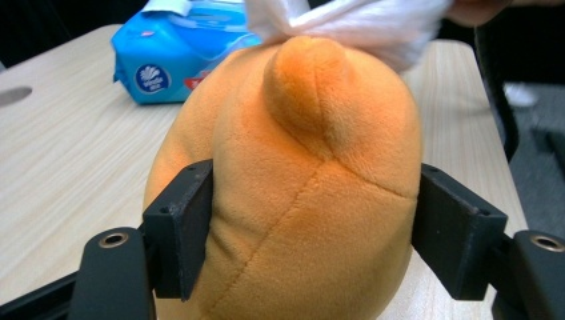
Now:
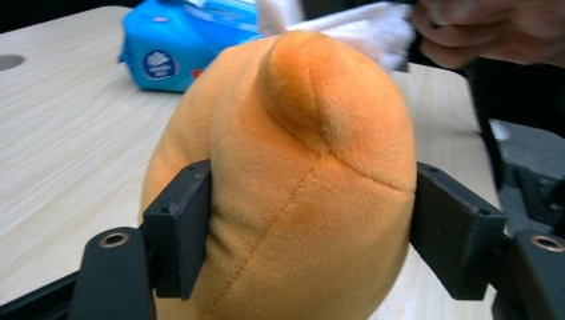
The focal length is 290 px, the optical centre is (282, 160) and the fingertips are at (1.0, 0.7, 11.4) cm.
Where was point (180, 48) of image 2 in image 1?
[169, 60]
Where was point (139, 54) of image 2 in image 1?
[131, 70]
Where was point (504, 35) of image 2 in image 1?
out of view
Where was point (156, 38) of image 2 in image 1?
[145, 53]
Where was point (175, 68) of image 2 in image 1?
[167, 80]
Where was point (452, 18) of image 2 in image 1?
out of view
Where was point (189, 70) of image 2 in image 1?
[181, 79]
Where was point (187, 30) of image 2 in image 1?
[173, 40]
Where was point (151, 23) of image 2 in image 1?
[138, 39]
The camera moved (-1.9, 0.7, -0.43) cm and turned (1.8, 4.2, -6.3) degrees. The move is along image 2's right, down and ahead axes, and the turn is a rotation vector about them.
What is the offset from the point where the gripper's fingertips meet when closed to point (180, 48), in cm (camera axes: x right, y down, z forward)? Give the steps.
Same point in image 1: (169, 60)
Lens distortion: small
With the camera's turn undone = (169, 60) rotated by (-1.8, -4.2, 6.3) degrees = (157, 54)
Disparity in x = 157 - 180 = -23 px
Pixels from centre = 157 - 282 = -125 px
Depth = (focal length · move right - pixels from centre · move ahead) / disparity = (290 · (-1.9) - (-125) · (-0.43)) / (-23) = (-551 - 53.75) / (-23) = -604.75 / (-23) = 26.3 cm
Right of the camera = (x - centre x) · depth / focal length = (180 - 282) · 26.3 / 290 = -9.3 cm
Down from the camera = (y - centre y) · depth / focal length = (48 - 160) · 26.3 / 290 = -10.2 cm
Offset = (right, down, depth) - fingertips = (-9.3, -10.2, 26.3) - (1.0, 0.7, 11.4) = (-10.3, -10.9, 14.9) cm
Would closing now pinch that exact spot? no
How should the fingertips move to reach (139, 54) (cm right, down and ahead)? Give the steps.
Same point in image 1: (131, 70)
Lens distortion: small
With the camera's turn undone = (131, 70) rotated by (-1.8, -4.2, 6.3) degrees = (115, 59)
Disparity in x = 115 - 139 = -24 px
Pixels from centre = 115 - 282 = -167 px
Depth = (focal length · move right - pixels from centre · move ahead) / disparity = (290 · (-1.9) - (-167) · (-0.43)) / (-24) = (-551 - 71.81) / (-24) = -622.81 / (-24) = 26.0 cm
Right of the camera ≈ -13.0 cm
Down from the camera ≈ -9.6 cm
Offset = (right, down, depth) - fingertips = (-13.0, -9.6, 26.0) - (1.0, 0.7, 11.4) = (-14.0, -10.3, 14.6) cm
Would closing now pinch that exact spot? no
